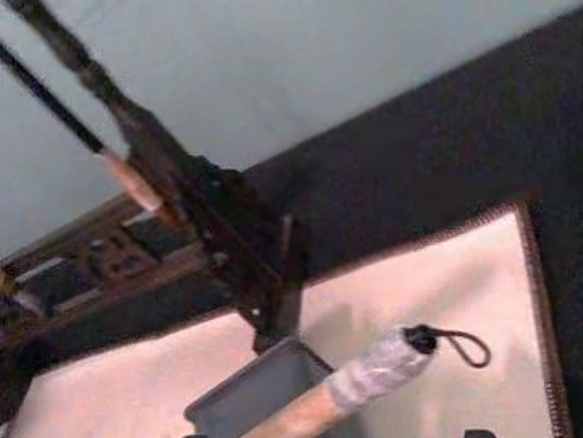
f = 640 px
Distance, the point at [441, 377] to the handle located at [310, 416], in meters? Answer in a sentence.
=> I'd say 0.096 m.
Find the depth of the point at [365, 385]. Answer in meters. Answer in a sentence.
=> It's roughly 0.179 m from the lens.
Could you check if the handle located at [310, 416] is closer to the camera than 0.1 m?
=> no
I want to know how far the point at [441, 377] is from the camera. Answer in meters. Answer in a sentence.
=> It's about 0.269 m away.
